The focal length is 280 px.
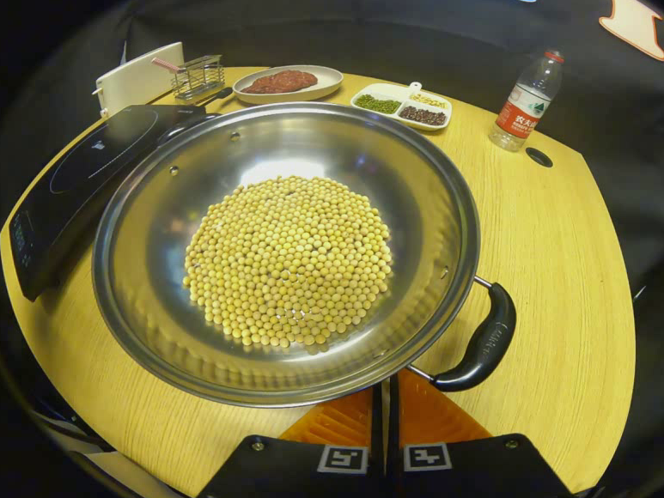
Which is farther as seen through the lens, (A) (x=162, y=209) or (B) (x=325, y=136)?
(B) (x=325, y=136)

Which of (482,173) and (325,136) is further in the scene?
(482,173)

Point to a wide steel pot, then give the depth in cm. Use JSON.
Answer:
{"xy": [172, 303], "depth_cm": 17.0}

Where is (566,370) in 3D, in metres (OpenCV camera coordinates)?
(0.205, 0.126, 0.156)

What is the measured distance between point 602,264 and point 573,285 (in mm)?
88

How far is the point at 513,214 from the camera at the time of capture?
0.879 ft

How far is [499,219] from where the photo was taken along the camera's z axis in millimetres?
262

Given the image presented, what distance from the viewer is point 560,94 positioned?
12.27 inches

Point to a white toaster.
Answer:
(138, 76)

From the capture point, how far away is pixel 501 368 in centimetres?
16.8

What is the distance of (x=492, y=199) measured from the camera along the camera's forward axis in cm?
28.1

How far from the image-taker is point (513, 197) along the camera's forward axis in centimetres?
28.5

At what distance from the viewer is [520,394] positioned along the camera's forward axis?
0.15 metres

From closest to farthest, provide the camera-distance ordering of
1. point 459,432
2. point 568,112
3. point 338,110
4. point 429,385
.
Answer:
point 459,432, point 429,385, point 338,110, point 568,112

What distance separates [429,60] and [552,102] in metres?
0.27

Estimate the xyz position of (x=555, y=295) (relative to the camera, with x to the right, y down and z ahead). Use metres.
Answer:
(0.219, 0.052, 0.203)

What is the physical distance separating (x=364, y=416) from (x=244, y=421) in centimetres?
10.7

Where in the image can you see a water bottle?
(525, 106)

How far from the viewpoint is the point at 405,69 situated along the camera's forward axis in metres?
0.46

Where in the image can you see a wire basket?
[199, 76]

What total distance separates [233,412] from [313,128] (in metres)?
0.27

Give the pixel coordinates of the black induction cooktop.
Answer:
[79, 174]
